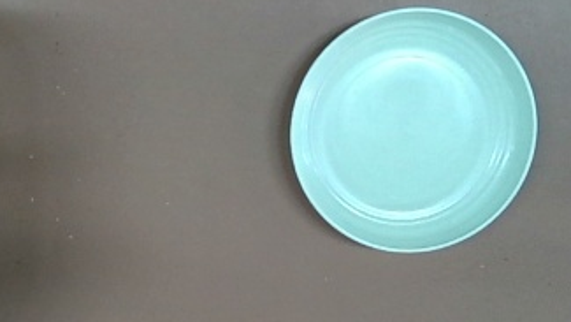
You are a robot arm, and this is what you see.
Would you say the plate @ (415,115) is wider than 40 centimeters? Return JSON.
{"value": false}
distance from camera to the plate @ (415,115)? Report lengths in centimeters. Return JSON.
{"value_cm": 56.2}
